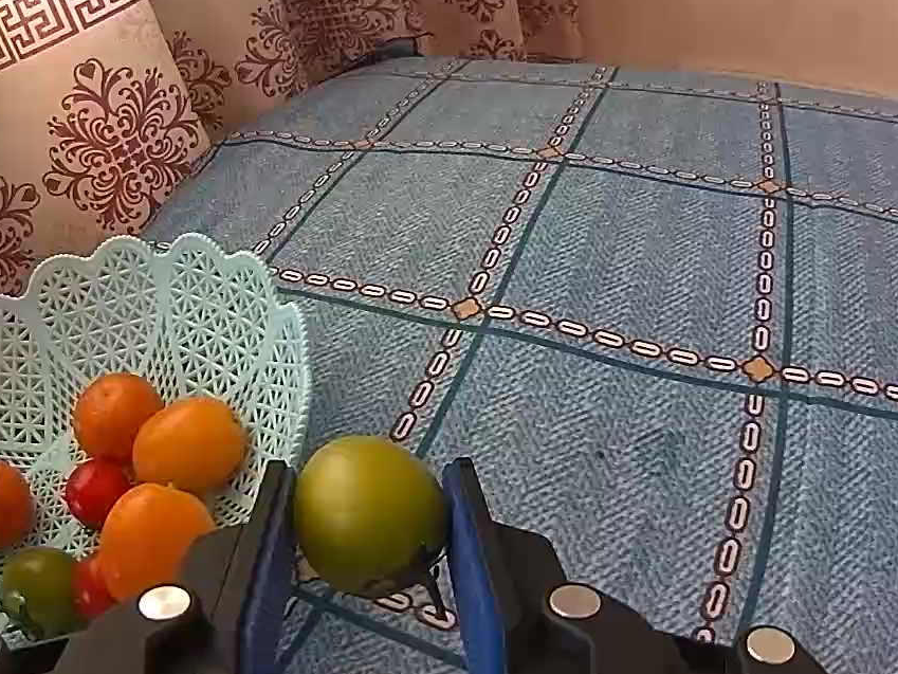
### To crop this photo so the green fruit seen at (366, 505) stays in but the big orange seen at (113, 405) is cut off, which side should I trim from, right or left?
Left.

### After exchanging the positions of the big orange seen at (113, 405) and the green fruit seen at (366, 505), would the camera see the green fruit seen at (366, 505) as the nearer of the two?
No.

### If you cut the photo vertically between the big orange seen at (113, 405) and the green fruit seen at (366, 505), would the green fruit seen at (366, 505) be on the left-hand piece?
No.

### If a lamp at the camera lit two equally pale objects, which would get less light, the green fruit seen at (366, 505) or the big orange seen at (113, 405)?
The big orange.

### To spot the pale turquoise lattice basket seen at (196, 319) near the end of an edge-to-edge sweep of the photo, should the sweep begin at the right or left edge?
Right.

